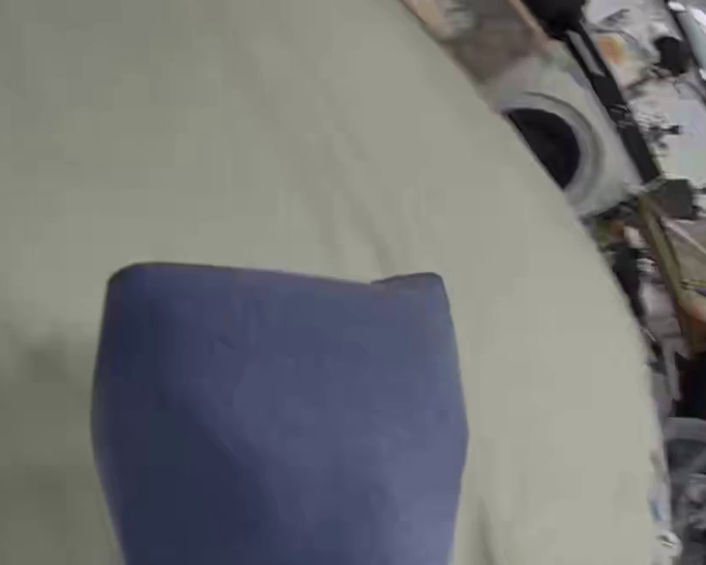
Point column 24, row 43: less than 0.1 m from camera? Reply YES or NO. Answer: NO.
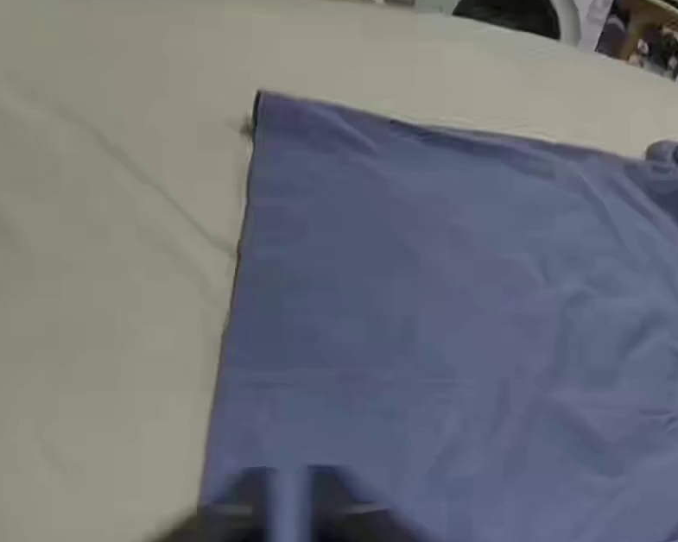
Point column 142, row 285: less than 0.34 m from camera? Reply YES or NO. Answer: YES.
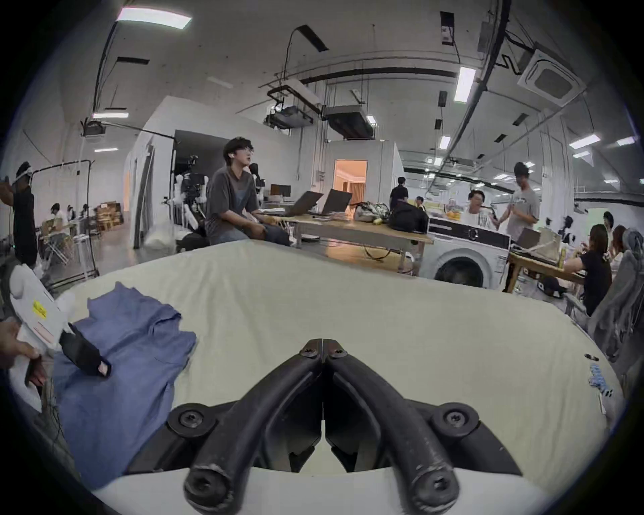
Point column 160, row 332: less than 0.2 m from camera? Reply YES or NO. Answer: NO.
